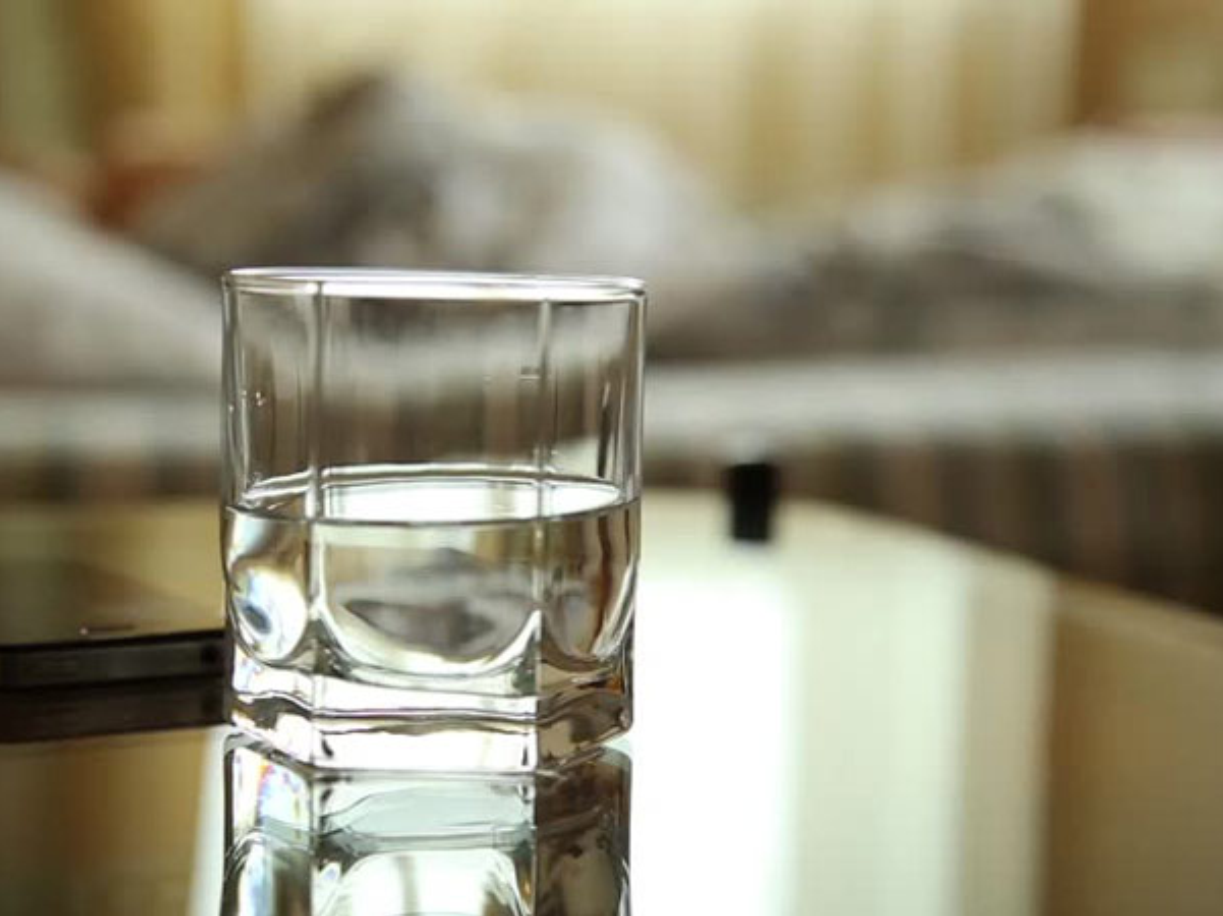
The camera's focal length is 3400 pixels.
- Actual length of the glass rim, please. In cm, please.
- 8.1 centimetres
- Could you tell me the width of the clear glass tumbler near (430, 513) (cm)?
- 8.0 centimetres
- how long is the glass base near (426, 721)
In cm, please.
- 7.7 centimetres
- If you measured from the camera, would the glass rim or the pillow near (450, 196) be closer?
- The glass rim
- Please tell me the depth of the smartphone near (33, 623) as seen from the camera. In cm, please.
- 80.8 centimetres
